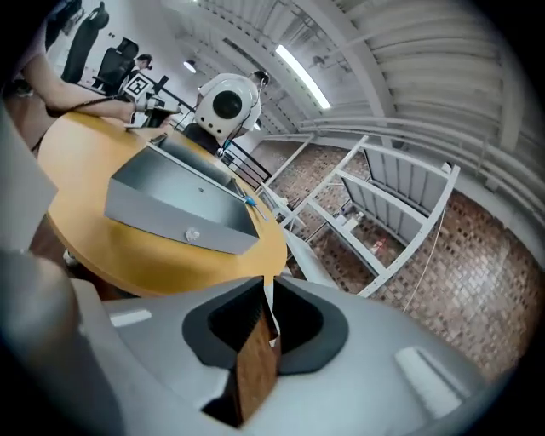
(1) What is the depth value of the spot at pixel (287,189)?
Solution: 268 centimeters
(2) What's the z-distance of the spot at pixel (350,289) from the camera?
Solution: 108 centimeters
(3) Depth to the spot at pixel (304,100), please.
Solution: 224 centimeters
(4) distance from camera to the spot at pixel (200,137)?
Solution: 84 centimeters
